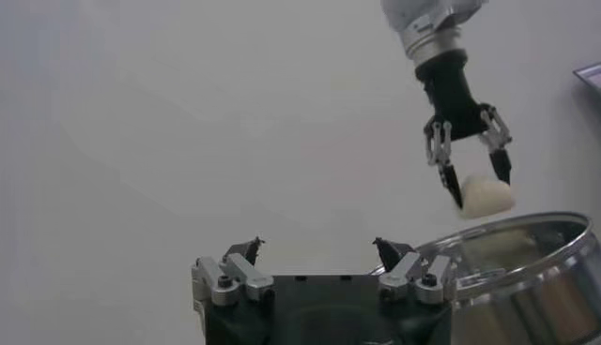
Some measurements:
Quick check: how far is the spot at pixel (507, 196) from the spot at pixel (221, 84)? I need it in inches. Format: JSON
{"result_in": 24.1}
Quick check: how far is the spot at pixel (442, 96) from the spot at pixel (114, 67)? I need it in inches. Format: JSON
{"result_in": 27.1}
Quick check: how far is the spot at pixel (354, 141) from the spot at pixel (37, 253)? I need it in inches. Format: JSON
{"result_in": 28.8}
Can you tell if the spot at pixel (442, 96) is more than 6 in away from the camera? Format: JSON
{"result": true}
